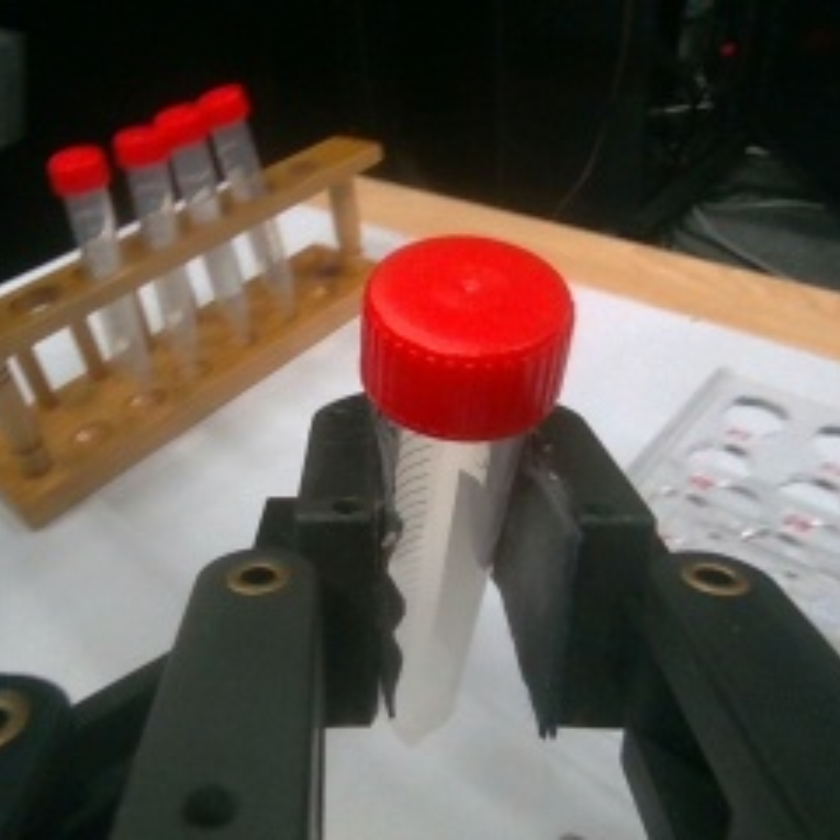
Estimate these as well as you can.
* **distance camera to the wooden tube rack (centimeters):** 35
